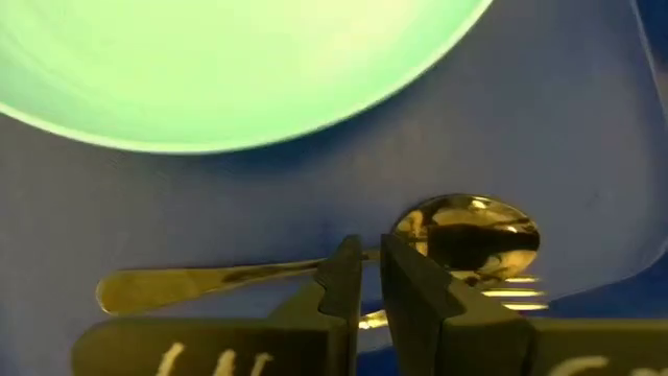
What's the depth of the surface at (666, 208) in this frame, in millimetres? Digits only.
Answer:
145
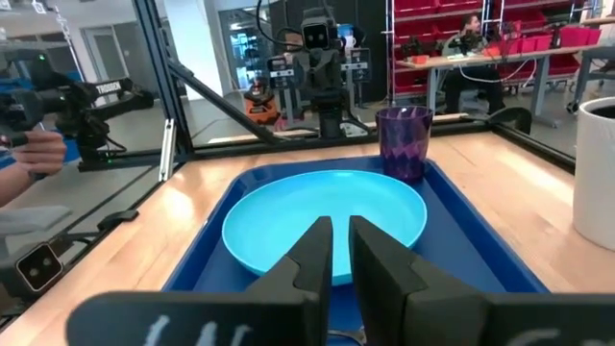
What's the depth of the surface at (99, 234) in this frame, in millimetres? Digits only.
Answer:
468
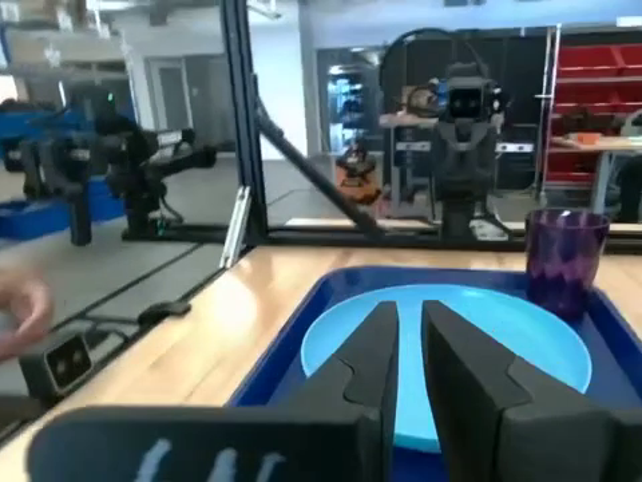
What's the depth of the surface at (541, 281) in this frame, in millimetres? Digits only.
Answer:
468
